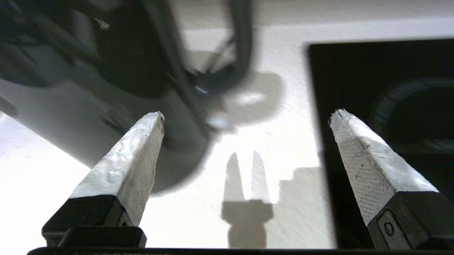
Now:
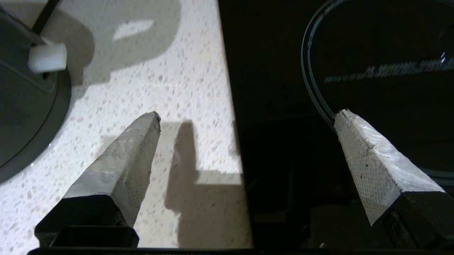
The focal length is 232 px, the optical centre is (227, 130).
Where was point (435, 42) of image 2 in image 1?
out of view
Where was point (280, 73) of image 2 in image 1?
hidden
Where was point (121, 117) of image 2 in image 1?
[244, 158]
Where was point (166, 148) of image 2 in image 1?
[275, 184]
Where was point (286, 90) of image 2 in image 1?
hidden
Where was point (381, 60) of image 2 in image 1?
[444, 138]
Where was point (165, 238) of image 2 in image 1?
[275, 246]
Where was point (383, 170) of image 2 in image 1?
on the gripper
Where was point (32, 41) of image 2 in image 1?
[208, 109]
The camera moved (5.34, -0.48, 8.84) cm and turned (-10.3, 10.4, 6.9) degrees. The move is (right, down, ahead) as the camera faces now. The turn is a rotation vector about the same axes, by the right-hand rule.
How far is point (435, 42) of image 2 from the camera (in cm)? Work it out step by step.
Match in image 1: out of view, so can't triangulate
Estimated depth ≈ 20.3 cm
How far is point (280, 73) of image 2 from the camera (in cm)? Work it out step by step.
Match in image 1: hidden, so can't triangulate
Estimated depth ≈ 18.8 cm
